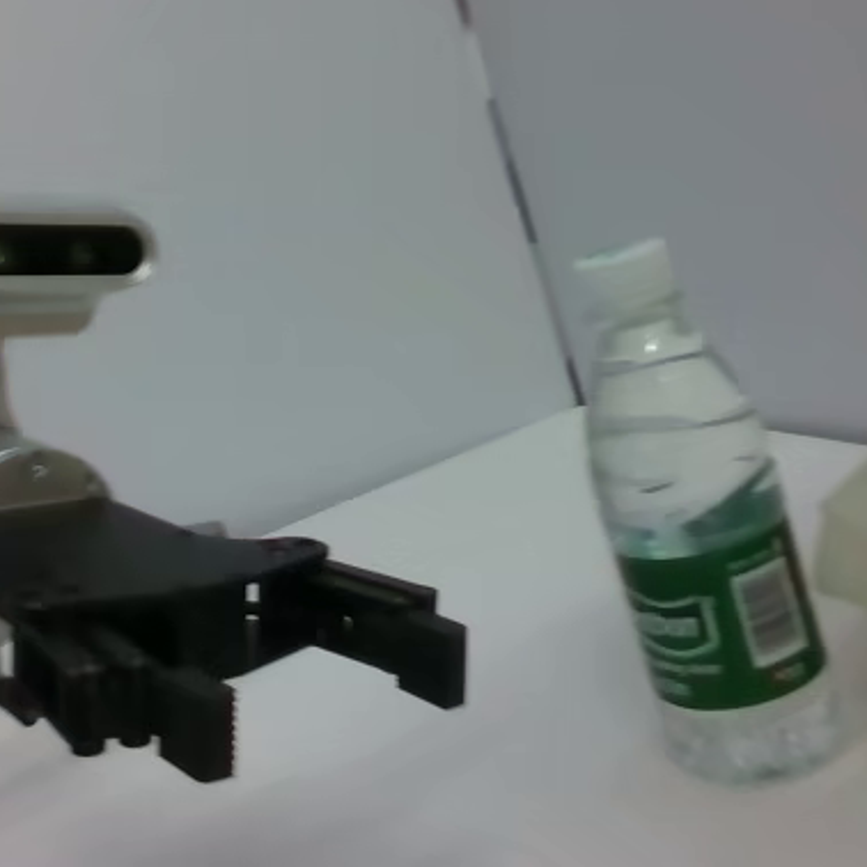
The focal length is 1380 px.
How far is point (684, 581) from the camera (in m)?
0.442
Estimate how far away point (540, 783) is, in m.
0.496
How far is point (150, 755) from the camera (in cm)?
61.9
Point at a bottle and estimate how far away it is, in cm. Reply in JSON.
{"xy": [705, 569], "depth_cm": 43.9}
